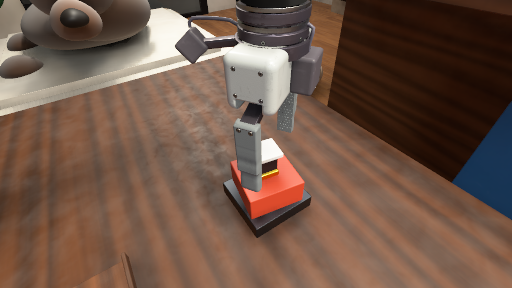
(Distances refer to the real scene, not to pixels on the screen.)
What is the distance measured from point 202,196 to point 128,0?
6.283 feet

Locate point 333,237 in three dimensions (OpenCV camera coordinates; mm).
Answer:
(119, 144, 391)

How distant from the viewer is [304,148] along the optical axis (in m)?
0.544

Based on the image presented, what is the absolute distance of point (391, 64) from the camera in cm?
80.8

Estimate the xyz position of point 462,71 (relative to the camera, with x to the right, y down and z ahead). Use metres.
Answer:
(0.533, -0.187, 0.655)

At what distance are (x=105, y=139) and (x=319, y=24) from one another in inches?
151.68

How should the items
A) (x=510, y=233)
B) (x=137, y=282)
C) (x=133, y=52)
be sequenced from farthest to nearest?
1. (x=133, y=52)
2. (x=510, y=233)
3. (x=137, y=282)

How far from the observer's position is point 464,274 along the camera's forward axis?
1.132 feet

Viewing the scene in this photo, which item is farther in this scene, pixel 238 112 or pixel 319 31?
pixel 319 31

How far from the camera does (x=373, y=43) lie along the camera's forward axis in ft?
2.732

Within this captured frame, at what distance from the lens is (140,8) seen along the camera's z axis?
188.9cm

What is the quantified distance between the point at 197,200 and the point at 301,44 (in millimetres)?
334

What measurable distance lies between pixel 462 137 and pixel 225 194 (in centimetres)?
69.5

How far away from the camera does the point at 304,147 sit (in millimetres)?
546

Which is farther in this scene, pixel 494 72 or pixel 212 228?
pixel 494 72

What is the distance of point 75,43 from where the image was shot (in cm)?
187.5

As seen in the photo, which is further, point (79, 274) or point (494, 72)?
point (494, 72)

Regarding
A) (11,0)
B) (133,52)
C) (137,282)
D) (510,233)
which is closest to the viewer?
(137,282)

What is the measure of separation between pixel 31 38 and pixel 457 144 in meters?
2.690

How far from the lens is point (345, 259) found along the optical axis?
1.198 feet

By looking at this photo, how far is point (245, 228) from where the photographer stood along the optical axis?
0.407m

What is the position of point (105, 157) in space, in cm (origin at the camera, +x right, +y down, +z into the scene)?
(-32.2, 2.9, 54.3)

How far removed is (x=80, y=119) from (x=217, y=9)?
14.763ft
